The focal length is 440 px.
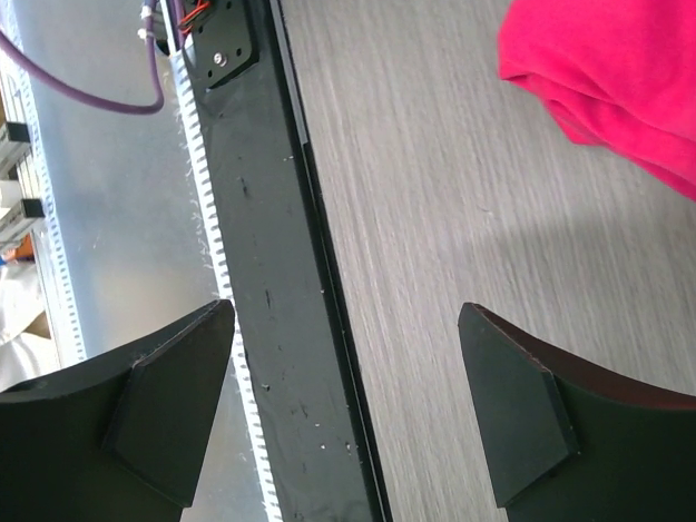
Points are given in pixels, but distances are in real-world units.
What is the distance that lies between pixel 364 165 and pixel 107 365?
0.787ft

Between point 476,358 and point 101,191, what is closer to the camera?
point 476,358

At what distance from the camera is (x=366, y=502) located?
33.8 centimetres

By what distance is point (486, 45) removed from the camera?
24.4 cm

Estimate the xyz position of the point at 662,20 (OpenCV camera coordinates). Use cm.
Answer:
(11.8, -9.0, 16.0)

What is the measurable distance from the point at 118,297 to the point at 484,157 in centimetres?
47.5

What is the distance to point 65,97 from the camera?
571 mm

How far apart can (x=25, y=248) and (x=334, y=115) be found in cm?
77.0

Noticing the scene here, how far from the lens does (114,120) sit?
1.633 feet

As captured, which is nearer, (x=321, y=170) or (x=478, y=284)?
(x=478, y=284)

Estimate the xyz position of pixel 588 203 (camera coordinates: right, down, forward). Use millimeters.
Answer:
(124, -30, 222)

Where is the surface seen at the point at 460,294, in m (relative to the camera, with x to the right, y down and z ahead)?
(0.070, 0.021, 0.272)

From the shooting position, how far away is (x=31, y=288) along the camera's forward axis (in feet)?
2.685

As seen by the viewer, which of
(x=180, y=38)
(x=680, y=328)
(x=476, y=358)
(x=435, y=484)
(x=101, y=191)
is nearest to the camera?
(x=476, y=358)

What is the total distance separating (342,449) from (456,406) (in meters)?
0.112

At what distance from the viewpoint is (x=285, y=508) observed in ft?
1.292

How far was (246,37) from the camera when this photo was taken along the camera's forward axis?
0.343 metres

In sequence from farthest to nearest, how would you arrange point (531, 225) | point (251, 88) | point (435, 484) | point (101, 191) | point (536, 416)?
1. point (101, 191)
2. point (251, 88)
3. point (435, 484)
4. point (531, 225)
5. point (536, 416)

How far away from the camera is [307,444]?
0.367 metres

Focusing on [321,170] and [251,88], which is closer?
[321,170]

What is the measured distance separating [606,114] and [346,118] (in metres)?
0.171

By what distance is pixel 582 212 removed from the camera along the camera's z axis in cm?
22.5

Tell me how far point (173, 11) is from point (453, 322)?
1.281 ft
